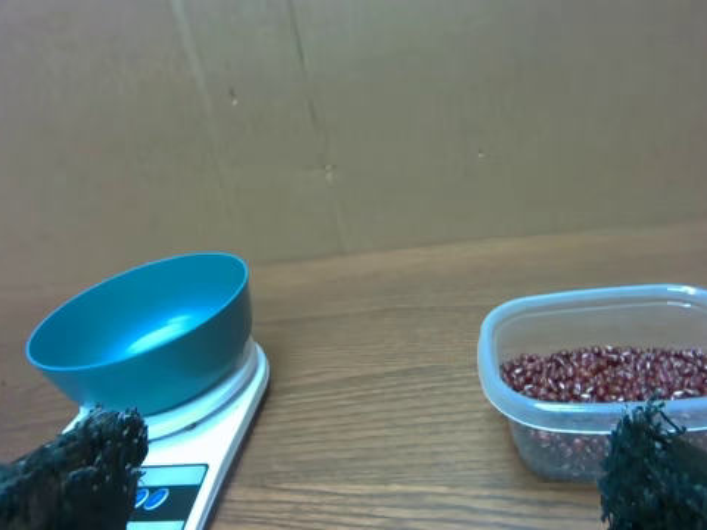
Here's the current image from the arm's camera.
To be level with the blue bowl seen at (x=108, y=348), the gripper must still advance 27.5 centimetres.
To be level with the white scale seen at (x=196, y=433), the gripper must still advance 19.0 centimetres.
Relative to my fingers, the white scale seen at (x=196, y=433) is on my left.
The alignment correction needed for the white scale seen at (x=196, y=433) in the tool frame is 13.4 centimetres left and 18.5 centimetres down.
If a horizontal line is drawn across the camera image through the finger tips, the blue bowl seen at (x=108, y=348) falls above it.
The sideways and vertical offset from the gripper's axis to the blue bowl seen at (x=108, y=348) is 24.1 centimetres left and 17.0 centimetres down.
